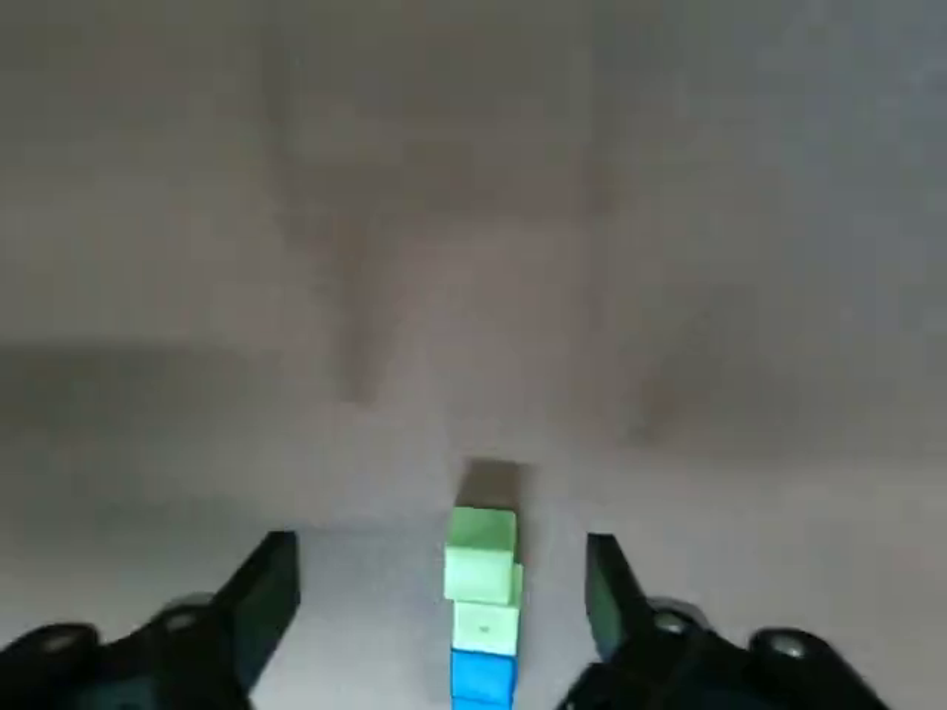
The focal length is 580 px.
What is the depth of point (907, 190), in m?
0.132
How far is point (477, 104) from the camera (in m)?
0.138
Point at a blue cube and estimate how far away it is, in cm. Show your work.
Location: (481, 676)
Edge pixels: (452, 675), (516, 681)
Span in pixels = √((516 − 452)² + (681 − 675)²) = 64 px
Actual span ≈ 2.0 cm
Depth = focal length × actual span ÷ span in pixels = 580 × 2.0 ÷ 64 = 18.1 cm
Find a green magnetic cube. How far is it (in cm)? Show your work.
Location: (481, 536)
Edge pixels: (476, 603), (483, 510)
Span in pixels = √((483 − 476)² + (603 − 510)²) = 93 px
Actual span ≈ 2.6 cm
Depth = focal length × actual span ÷ span in pixels = 580 × 2.6 ÷ 93 = 16.2 cm
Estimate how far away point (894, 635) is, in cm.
17.1
